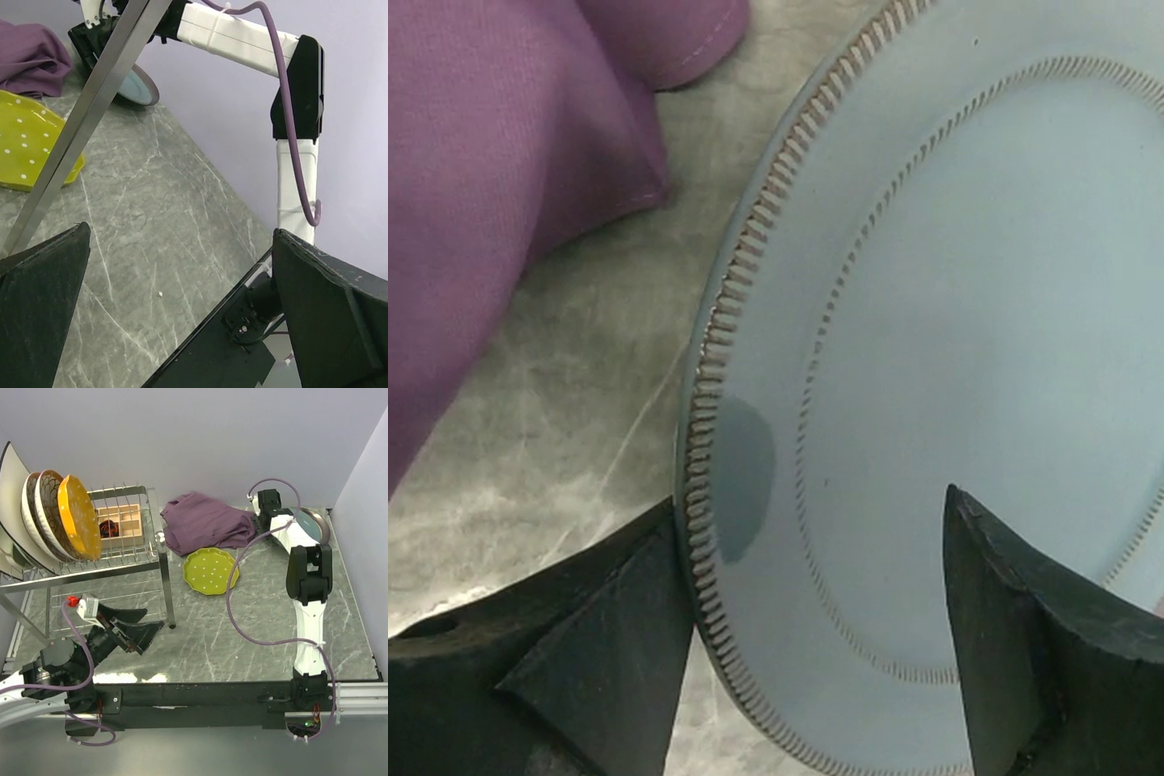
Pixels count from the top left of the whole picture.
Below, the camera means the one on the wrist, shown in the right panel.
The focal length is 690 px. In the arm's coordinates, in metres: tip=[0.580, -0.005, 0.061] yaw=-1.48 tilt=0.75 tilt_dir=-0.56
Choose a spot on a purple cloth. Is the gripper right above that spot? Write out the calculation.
Purple cloth: at (430, 229)
Spot straight below the gripper: (818, 500)
Offset right in the picture ≈ -0.063 m
Offset up in the picture ≈ 0.059 m
Picture right, in the arm's axes = (cos(yaw), sin(yaw)) = (cos(-1.48), sin(-1.48)) = (0.091, -0.996)
Picture up, in the arm's axes = (-sin(yaw), cos(yaw)) = (0.996, 0.091)
Move = offset right × picture right + offset up × picture up = -0.063 × (0.091, -0.996) + 0.059 × (0.996, 0.091) = (0.053, 0.068) m
Target = tip + move = (0.580, -0.005) + (0.053, 0.068) = (0.633, 0.063) m
Length of the move = √(0.053² + 0.068²) = 0.086 m
Lined up (within 0.02 m)? 0.086 ≥ 0.02, so no
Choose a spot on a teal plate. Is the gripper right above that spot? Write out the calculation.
Teal plate: at (1010, 317)
Spot straight below the gripper: (818, 500)
Offset right in the picture ≈ 0.065 m
Offset up in the picture ≈ 0.032 m
Picture right, in the arm's axes = (cos(yaw), sin(yaw)) = (cos(-1.48), sin(-1.48)) = (0.091, -0.996)
Picture up, in the arm's axes = (-sin(yaw), cos(yaw)) = (0.996, 0.091)
Move = offset right × picture right + offset up × picture up = 0.065 × (0.091, -0.996) + 0.032 × (0.996, 0.091) = (0.038, -0.062) m
Target = tip + move = (0.580, -0.005) + (0.038, -0.062) = (0.618, -0.067) m
Length of the move = √(0.038² + (-0.062)²) = 0.073 m
Lined up (within 0.02 m)? 0.073 ≥ 0.02, so no
